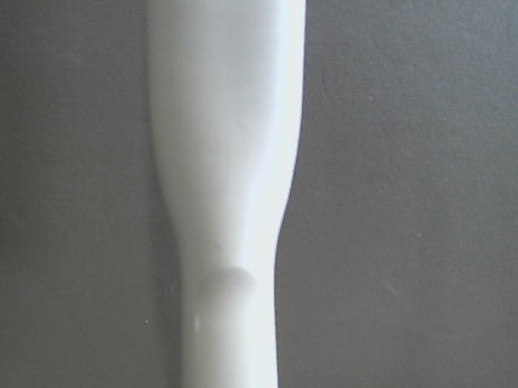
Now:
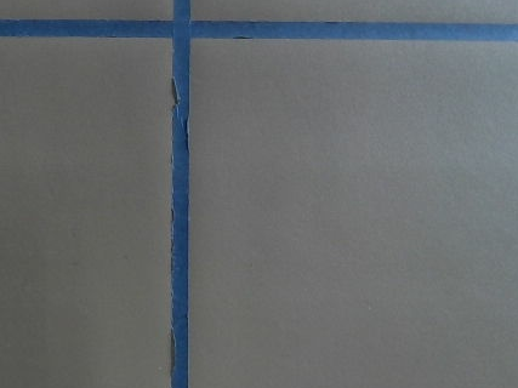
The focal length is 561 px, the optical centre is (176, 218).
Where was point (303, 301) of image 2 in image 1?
out of view
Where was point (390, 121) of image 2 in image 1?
out of view
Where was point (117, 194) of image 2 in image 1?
out of view
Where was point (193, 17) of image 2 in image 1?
out of view
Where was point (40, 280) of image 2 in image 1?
[413, 2]
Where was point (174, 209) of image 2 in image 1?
out of view
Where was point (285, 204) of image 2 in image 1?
out of view
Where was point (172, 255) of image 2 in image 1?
out of view
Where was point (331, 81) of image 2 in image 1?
out of view
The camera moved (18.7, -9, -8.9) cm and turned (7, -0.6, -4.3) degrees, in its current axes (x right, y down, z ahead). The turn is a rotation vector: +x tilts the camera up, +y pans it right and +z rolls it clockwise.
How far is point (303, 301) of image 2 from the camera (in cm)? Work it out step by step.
In image 1: out of view, so can't triangulate
Depth ≈ 33.3 cm
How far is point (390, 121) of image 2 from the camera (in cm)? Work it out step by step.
In image 1: out of view, so can't triangulate
Depth ≈ 33.1 cm
